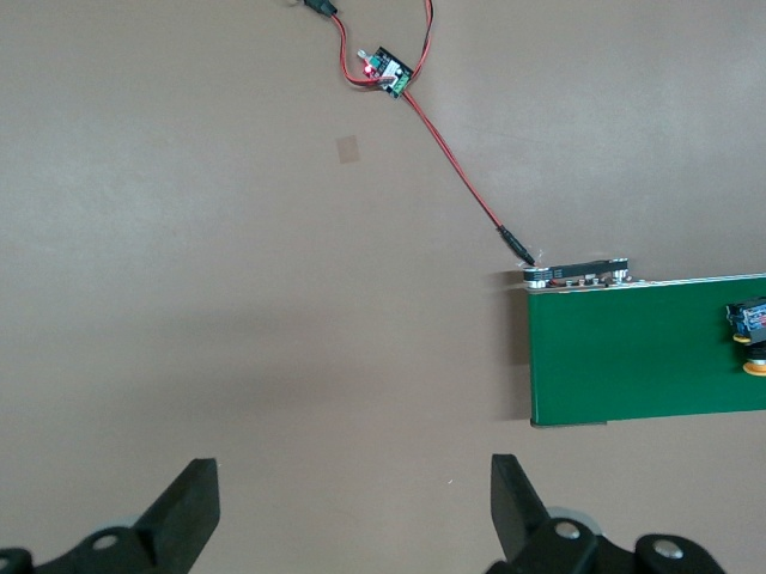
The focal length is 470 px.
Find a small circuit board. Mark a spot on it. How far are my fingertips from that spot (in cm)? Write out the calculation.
Where the fingertips would meet: pixel (357, 467), depth ≈ 16.4 cm
Small circuit board: pixel (381, 65), depth ≈ 52.1 cm
Ahead = object depth - fingertip depth = 52.1 - 16.4 = 35.7 cm
Right of the fingertips ≈ 0.4 cm
Down from the fingertips ≈ -31.9 cm
Straight-line distance = √(ahead² + right² + down²) = √(35.7² + 0.4² + (-31.9)²) = 47.9 cm
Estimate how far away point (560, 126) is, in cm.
53.2
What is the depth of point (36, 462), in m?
0.62
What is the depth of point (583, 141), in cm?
53.4
